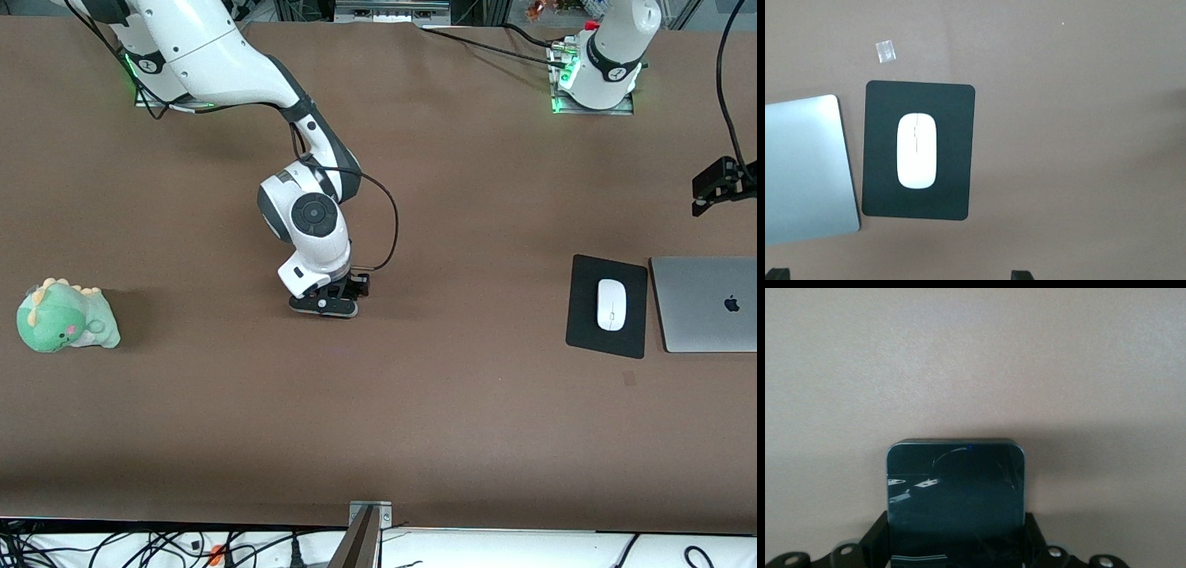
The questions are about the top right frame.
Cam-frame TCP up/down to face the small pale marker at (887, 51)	up
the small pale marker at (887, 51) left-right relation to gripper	left
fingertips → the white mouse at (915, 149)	40.0 cm
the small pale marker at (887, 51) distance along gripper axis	40.1 cm
